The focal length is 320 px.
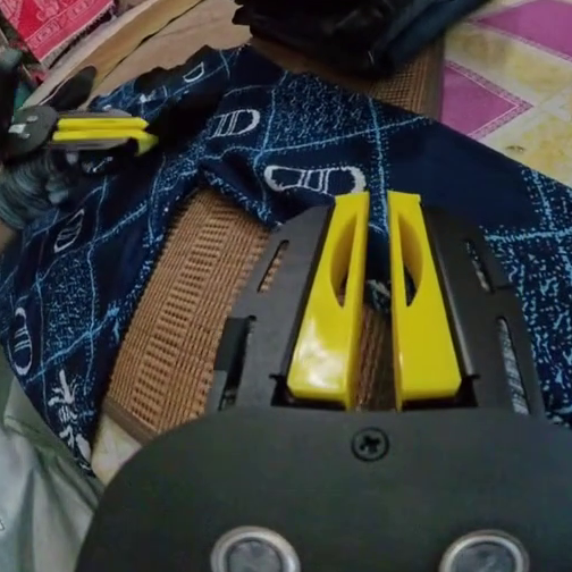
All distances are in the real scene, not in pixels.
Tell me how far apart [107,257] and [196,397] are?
0.596 ft

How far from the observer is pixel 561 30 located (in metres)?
0.198

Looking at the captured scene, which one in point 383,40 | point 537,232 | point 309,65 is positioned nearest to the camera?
point 537,232

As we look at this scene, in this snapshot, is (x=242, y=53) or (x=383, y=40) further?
(x=242, y=53)

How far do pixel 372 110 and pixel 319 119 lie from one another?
5.3 cm

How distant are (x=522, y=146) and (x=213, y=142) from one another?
0.296 meters

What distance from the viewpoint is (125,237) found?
1.033 ft

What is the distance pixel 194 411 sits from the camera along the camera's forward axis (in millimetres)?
212

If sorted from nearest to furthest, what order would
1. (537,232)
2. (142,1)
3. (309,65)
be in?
(537,232) → (309,65) → (142,1)

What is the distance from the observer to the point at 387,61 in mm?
251

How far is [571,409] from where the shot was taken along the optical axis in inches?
4.37

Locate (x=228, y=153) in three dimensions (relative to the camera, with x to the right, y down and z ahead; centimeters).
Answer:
(-5.8, -12.0, 28.8)

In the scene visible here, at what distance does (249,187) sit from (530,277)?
217 millimetres

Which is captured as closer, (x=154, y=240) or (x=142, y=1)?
(x=154, y=240)

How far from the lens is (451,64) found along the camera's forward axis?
24.8 centimetres

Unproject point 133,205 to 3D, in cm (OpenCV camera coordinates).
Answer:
(-17.1, -7.6, 33.5)

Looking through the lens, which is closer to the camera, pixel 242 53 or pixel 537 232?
pixel 537 232

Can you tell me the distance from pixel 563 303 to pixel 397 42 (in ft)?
0.936

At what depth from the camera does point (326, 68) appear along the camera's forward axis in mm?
310

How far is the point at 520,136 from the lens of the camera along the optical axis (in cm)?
18.6

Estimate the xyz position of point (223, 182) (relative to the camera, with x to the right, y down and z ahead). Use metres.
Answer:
(-0.056, -0.084, 0.266)

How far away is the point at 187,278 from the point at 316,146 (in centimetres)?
15.4

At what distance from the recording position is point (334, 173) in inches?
9.25
